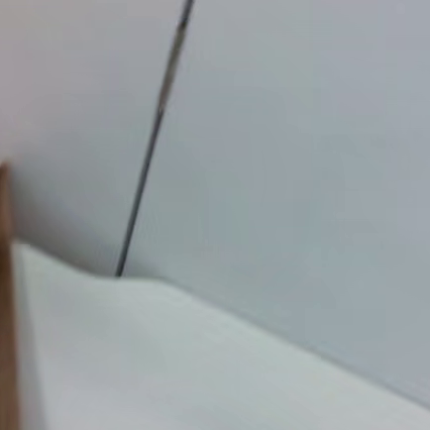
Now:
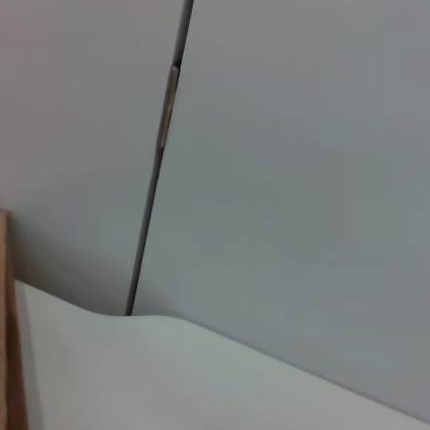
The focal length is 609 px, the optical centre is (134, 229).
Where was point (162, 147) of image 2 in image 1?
[161, 112]
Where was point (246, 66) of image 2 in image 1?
[247, 36]
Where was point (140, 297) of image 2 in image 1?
[131, 260]
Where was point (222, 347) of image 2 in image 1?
[206, 312]
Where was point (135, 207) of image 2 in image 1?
[131, 171]
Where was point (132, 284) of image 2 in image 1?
[124, 246]
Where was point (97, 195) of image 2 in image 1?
[94, 157]
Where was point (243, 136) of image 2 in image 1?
[240, 106]
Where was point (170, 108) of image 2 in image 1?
[170, 74]
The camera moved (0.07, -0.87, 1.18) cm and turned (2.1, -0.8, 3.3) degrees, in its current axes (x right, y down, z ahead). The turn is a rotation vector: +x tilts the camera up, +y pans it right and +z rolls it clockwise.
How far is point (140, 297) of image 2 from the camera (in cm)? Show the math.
In image 1: (131, 260)
Lens distortion: small
Without the rotation = (131, 260) rotated by (-2.1, 0.8, -3.3) degrees = (142, 282)
Shift in y = 282 − 297 = -15 px
Pixels from centre = 282 − 229 = 53 px
Depth = (focal length × move down − pixels from centre × move ahead) ÷ shift = (609 × (-0.87) − 53 × 1.18) ÷ (-15) = (-529.83 − 62.54) ÷ (-15) = -592.37 ÷ (-15) = 39.5 cm
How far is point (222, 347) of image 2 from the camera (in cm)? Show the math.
In image 1: (206, 312)
Lens distortion: small
Without the rotation = (206, 312) rotated by (-2.1, 0.8, -3.3) degrees = (220, 330)
Shift in y = 330 − 347 = -17 px
Pixels from centre = 330 − 229 = 101 px
Depth = (focal length × move down − pixels from centre × move ahead) ÷ shift = (609 × (-0.87) − 101 × 1.18) ÷ (-17) = (-529.83 − 119.18) ÷ (-17) = -649.01 ÷ (-17) = 38.2 cm
